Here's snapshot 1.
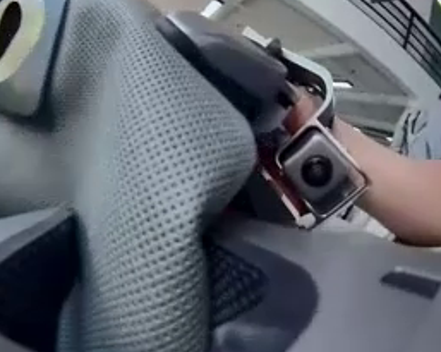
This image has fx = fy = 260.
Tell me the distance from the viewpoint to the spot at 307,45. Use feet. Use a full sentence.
The camera sees the spot at 307,45 at a depth of 14.4 feet.

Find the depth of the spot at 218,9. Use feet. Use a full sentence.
As far as I can tell, the spot at 218,9 is 14.4 feet from the camera.

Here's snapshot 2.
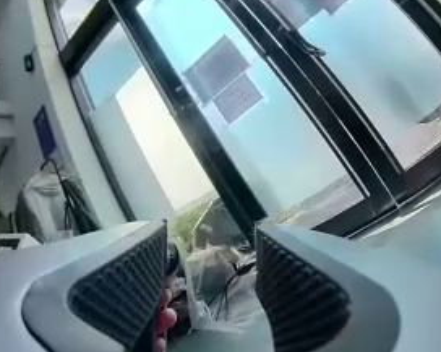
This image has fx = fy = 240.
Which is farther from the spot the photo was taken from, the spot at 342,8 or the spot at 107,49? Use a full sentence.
Of the spot at 342,8 and the spot at 107,49, the more remote from the camera is the spot at 107,49.

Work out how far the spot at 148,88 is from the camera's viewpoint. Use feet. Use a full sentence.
The distance between the lens and the spot at 148,88 is 6.0 feet.

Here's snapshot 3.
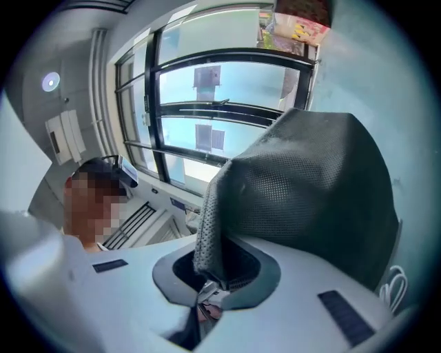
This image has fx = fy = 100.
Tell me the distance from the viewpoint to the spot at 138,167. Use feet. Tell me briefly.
The spot at 138,167 is at a depth of 9.9 feet.

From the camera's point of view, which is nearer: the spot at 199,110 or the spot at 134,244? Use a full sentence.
In the comparison between the spot at 199,110 and the spot at 134,244, the closer to the camera is the spot at 199,110.

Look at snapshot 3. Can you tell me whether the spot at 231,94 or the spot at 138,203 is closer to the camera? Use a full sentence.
When the spot at 231,94 and the spot at 138,203 are compared by distance to the camera, the closer is the spot at 231,94.

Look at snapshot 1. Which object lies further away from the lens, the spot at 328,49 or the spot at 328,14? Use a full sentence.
For the spot at 328,49 versus the spot at 328,14, the deeper object is the spot at 328,49.

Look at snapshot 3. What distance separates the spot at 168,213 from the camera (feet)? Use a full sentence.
The range from the camera to the spot at 168,213 is 9.2 feet.

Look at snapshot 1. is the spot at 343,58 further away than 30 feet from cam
nope

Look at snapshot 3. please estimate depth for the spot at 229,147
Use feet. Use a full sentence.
Seen from the camera, the spot at 229,147 lies at a depth of 5.1 feet.

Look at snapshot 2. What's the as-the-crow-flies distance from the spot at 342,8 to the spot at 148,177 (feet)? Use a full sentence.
The distance from the spot at 342,8 to the spot at 148,177 is 6.0 feet.

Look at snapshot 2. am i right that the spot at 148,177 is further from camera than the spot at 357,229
yep

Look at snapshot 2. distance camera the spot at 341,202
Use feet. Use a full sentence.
The range from the camera to the spot at 341,202 is 4.6 feet.

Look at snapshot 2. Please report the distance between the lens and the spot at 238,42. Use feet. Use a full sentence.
Seen from the camera, the spot at 238,42 lies at a depth of 4.7 feet.

